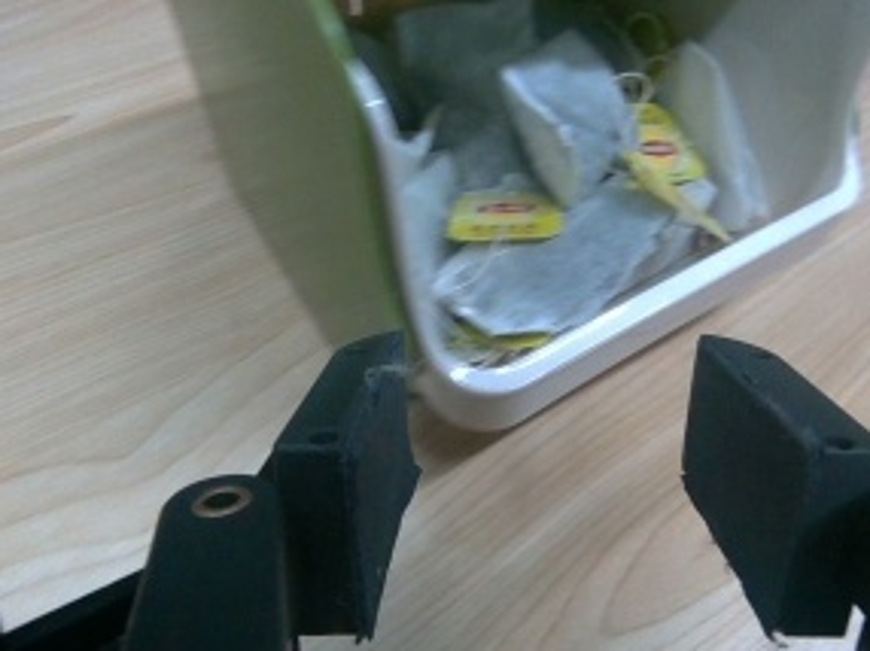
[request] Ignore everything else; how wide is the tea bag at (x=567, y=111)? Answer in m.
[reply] approximately 0.027 m
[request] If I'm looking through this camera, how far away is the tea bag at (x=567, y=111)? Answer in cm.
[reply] approximately 16.2 cm
